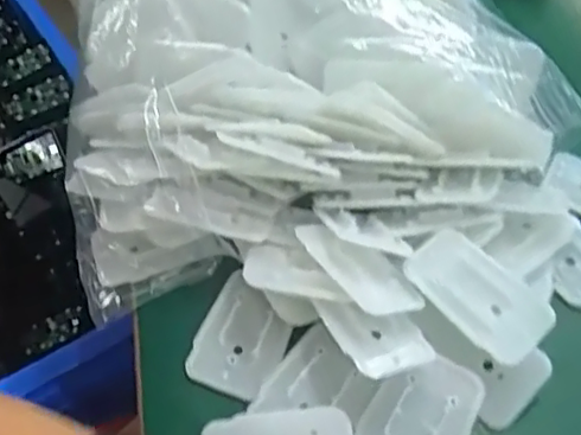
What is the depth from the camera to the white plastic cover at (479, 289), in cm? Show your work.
Opposite edges: (424, 243), (537, 346)
Real size parallel to the image plane ~ 7.5 cm
Size in the image = sqrt((537 - 424)**2 + (346 - 243)**2) = 153 px
Focal length ~ 680 px
Distance = focal length * real size / size in the image = 680 * 7.5 / 153 = 33.3 cm
